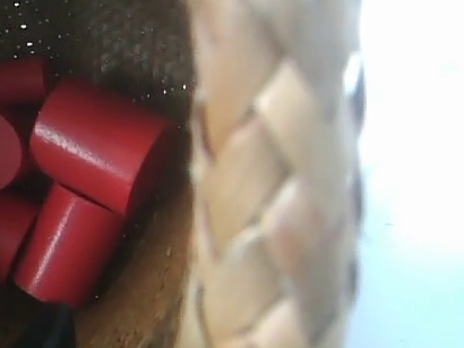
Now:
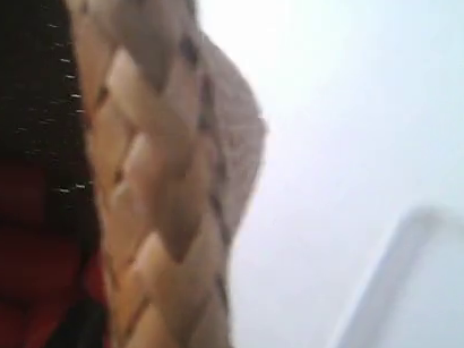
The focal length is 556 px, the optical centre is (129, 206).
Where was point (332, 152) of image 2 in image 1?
out of view
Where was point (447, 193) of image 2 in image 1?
out of view
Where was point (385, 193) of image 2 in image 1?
[412, 1]
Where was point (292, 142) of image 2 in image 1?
out of view
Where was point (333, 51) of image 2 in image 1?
out of view
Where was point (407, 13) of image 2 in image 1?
out of view
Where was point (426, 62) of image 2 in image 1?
out of view
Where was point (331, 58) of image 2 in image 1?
out of view
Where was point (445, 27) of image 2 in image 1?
out of view
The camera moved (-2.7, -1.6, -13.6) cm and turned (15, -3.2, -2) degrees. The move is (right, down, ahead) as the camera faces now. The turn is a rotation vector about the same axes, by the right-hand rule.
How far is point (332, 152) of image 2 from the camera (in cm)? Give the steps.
Same point in image 1: out of view, so can't triangulate
Estimated depth ≈ 53.0 cm
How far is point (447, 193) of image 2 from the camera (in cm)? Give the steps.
Same point in image 1: out of view, so can't triangulate
Estimated depth ≈ 48.9 cm
